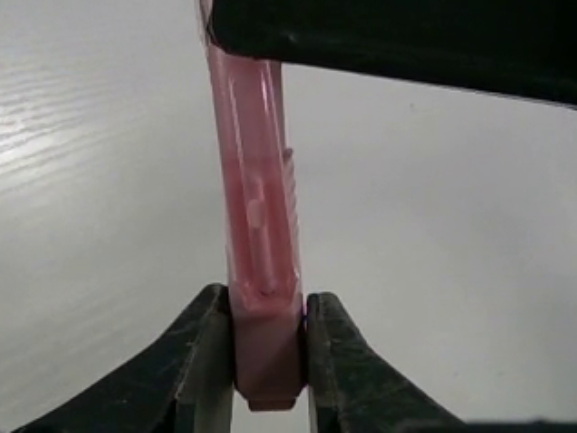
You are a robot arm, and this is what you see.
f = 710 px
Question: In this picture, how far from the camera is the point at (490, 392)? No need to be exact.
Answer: Approx. 35 cm.

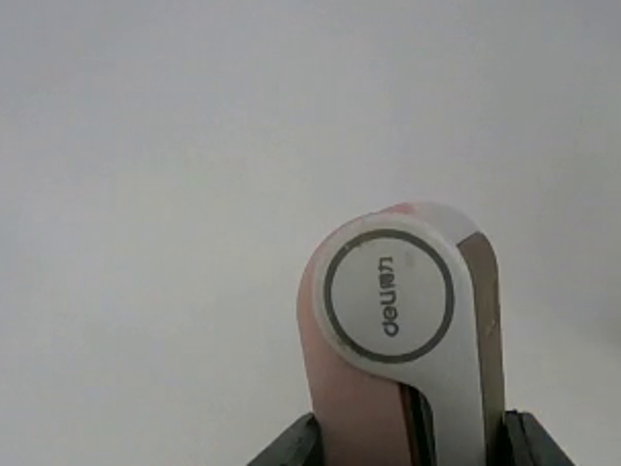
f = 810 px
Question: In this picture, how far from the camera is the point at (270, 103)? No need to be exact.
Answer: Approx. 35 cm.

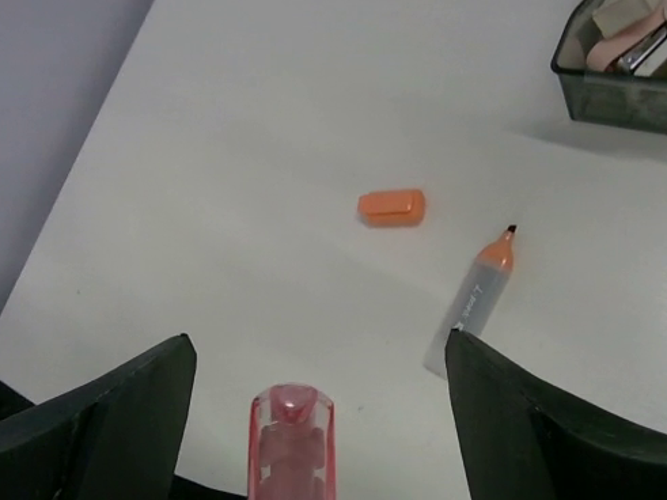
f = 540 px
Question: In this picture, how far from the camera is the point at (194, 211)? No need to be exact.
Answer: Approx. 48 cm.

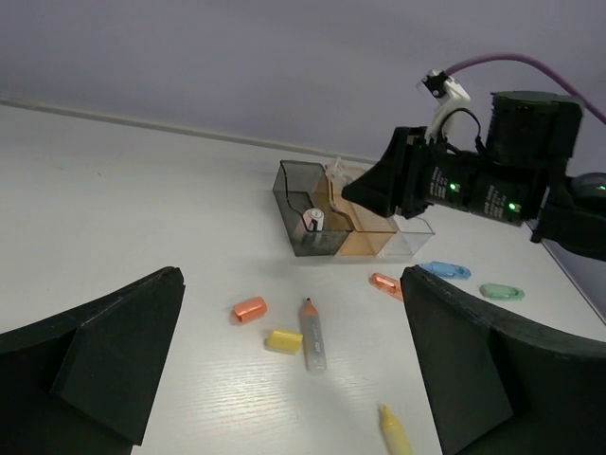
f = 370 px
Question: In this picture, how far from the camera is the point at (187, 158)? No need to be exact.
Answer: Approx. 64 cm.

